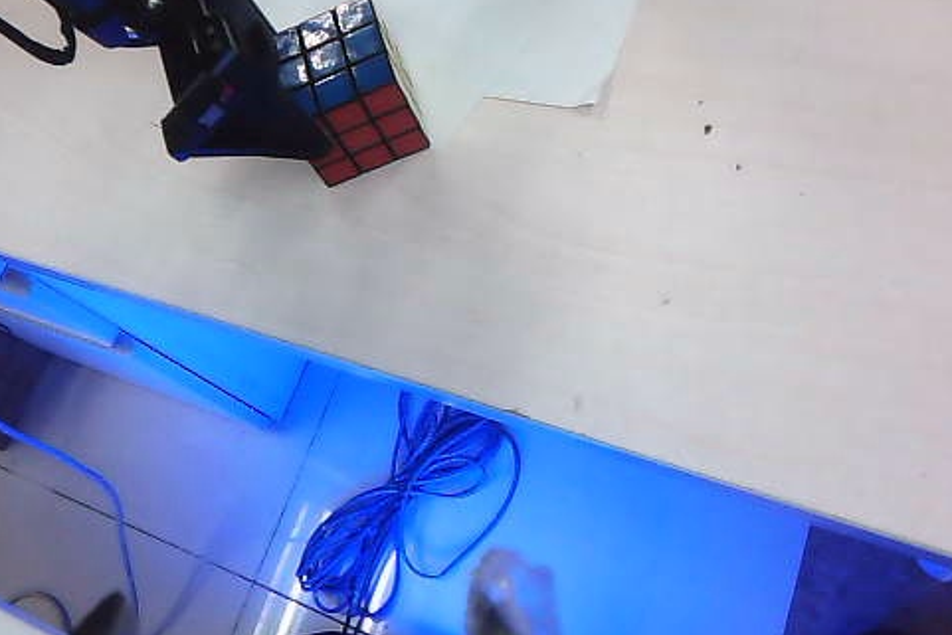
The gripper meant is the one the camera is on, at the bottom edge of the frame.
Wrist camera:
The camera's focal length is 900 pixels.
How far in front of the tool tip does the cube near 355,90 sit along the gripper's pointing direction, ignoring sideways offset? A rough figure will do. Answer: That'd be 13 inches.
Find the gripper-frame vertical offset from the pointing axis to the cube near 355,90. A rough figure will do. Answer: You'd move 3 inches down.
